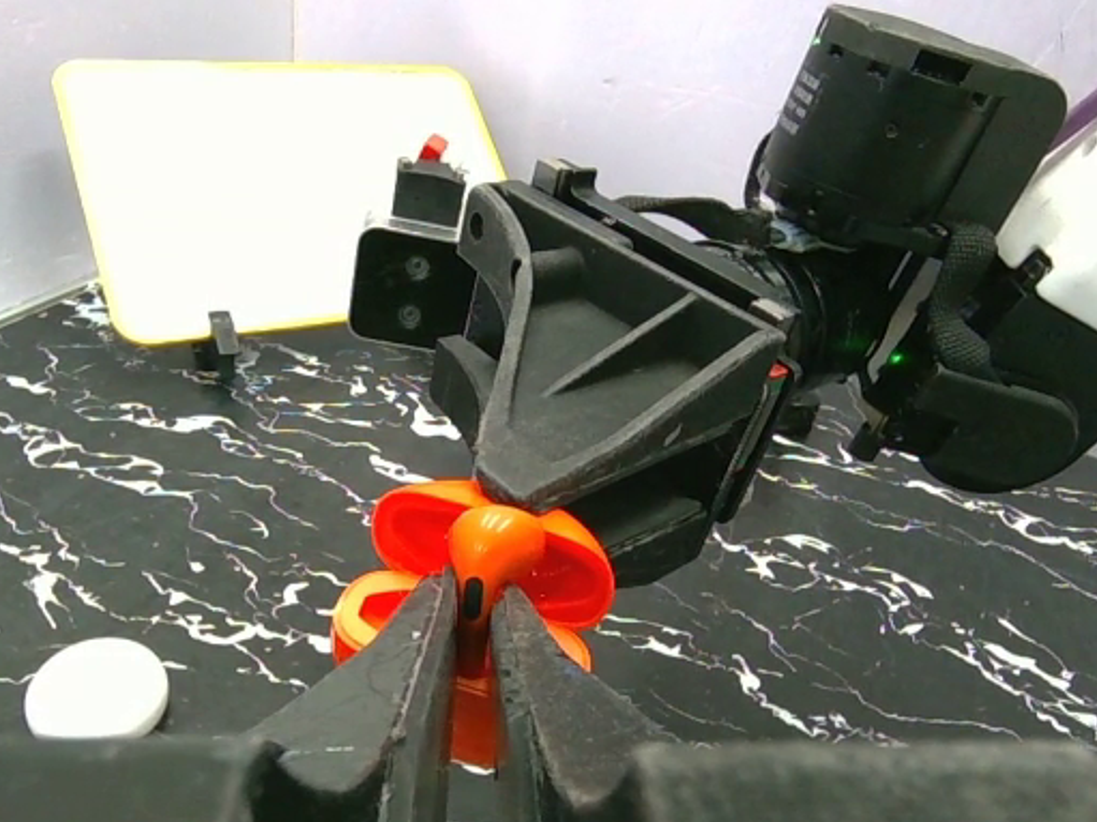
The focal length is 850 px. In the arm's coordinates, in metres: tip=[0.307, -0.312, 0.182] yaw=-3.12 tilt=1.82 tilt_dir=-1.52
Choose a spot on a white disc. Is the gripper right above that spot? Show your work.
White disc: pixel (101, 687)
Where the gripper would land: (469, 606)
Gap right in the image ~ -0.124 m
Gap up in the image ~ 0.102 m (as if seen from straight overhead; perspective puts the point's pixel below the landing spot)
Image right, in the arm's axes = (cos(yaw), sin(yaw)) = (cos(-3.12), sin(-3.12)) = (-1.000, -0.022)
Image up, in the arm's axes = (-sin(yaw), cos(yaw)) = (0.022, -1.000)
Move = gap right * image right + gap up * image up = -0.124 * (-1.000, -0.022) + 0.102 * (0.022, -1.000) = (0.126, -0.099) m
New position = tip + move = (0.307, -0.312) + (0.126, -0.099) = (0.433, -0.411) m
Distance to move = sqrt(0.126**2 + (-0.099)**2) = 0.160 m
Lined up (within 0.02 m)? 0.160 >= 0.02, so no
